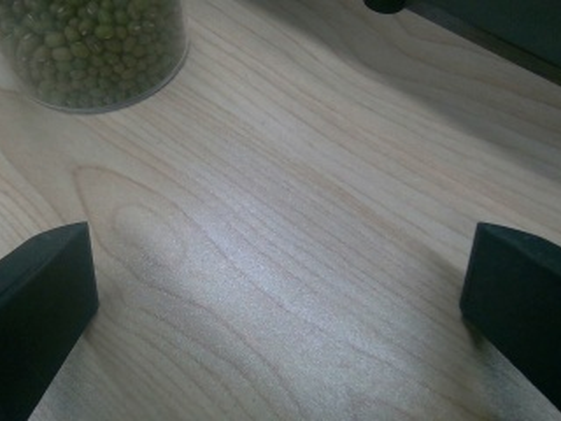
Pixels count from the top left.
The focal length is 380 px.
The 3D distance between the spot at [191, 183] and the spot at [546, 372] comes to 0.080 meters.
Of the spot at [432, 351] and the spot at [132, 92], the camera is closer to the spot at [432, 351].
The depth of the spot at [188, 334] is 0.080 meters.
Seen from the camera, the spot at [546, 372] lies at a depth of 0.065 meters.
Going straight from the spot at [162, 178] to the spot at [340, 114] covers 0.054 meters.
